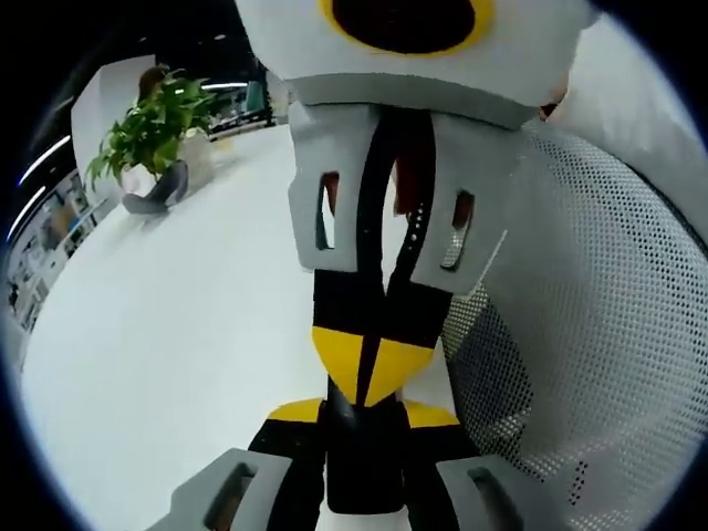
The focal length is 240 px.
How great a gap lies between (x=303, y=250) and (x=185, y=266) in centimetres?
23.4

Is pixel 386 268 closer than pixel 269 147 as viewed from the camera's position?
Yes

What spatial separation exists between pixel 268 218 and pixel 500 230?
0.898 feet

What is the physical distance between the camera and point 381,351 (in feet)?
0.267

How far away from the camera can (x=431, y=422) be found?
7.6 centimetres

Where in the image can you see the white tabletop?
[166,332]

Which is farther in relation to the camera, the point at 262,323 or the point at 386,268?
the point at 386,268

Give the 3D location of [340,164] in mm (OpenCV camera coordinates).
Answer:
(-8, -37, 65)

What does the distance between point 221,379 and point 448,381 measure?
6.01 inches

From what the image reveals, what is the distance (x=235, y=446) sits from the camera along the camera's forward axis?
10.0cm

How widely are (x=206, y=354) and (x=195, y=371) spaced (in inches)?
0.65

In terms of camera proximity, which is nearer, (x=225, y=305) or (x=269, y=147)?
(x=225, y=305)

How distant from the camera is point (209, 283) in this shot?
19.2 cm

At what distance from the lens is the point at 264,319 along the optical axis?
0.167m

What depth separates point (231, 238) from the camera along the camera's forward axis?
0.243 m

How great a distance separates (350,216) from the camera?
0.070 meters

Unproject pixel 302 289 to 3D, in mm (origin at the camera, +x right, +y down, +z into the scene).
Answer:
(-53, 4, 188)

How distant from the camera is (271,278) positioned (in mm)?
197
